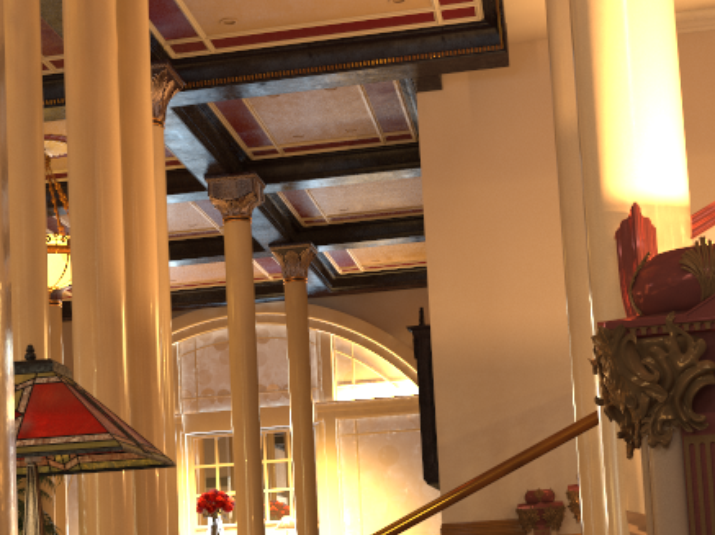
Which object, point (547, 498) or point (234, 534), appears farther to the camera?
point (234, 534)

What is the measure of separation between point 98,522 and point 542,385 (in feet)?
22.1

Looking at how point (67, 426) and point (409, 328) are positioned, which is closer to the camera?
point (67, 426)

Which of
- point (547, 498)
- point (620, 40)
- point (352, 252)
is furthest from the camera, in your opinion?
point (352, 252)

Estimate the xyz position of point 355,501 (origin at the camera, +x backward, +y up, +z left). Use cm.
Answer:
(-2565, -427, -5)

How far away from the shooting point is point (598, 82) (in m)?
4.89

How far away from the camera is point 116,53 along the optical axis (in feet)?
31.7

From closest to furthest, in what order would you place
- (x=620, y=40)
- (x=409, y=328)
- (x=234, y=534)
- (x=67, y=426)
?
(x=67, y=426), (x=620, y=40), (x=409, y=328), (x=234, y=534)

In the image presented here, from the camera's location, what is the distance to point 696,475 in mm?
2861

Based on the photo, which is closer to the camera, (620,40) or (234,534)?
(620,40)

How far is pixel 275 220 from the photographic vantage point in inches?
813

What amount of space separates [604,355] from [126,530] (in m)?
6.44

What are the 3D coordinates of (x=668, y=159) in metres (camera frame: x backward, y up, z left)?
(-4.81, 0.35, -1.03)

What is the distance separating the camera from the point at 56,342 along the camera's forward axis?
874 inches

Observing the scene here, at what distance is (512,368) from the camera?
14.6 meters

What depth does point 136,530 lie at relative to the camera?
9632 millimetres

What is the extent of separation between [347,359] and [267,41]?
40.8 ft

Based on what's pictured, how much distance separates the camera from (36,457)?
1834mm

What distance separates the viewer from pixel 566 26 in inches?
369

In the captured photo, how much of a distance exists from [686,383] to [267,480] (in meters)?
23.6

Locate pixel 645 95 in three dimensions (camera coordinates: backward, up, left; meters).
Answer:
(-4.83, 0.56, -0.95)

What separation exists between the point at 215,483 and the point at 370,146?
10.1 meters

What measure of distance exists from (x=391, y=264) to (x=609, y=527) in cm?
2050
